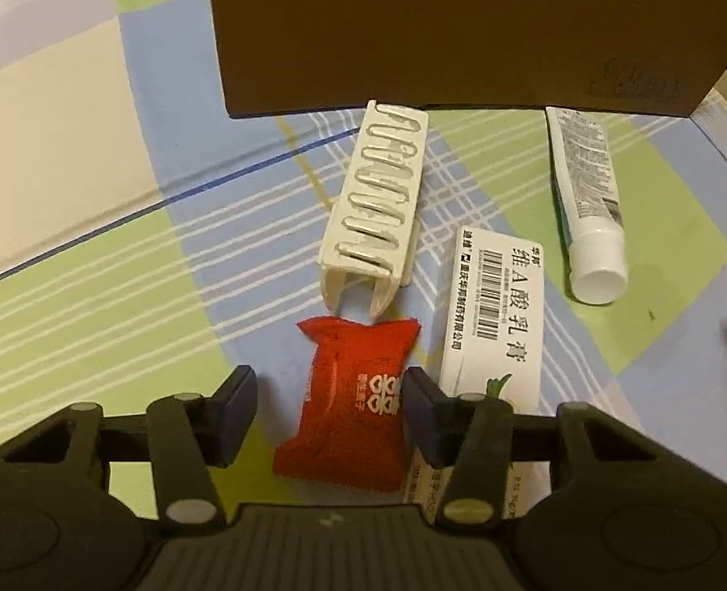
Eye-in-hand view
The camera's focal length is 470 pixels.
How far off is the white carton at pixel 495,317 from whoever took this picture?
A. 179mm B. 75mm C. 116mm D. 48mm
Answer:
A
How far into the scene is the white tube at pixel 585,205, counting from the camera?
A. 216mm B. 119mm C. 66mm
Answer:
A
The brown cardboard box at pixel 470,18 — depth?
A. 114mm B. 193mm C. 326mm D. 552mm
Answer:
B
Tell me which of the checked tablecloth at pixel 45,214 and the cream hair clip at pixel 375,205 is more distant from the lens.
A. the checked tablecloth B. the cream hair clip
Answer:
A
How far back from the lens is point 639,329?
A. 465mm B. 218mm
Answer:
B
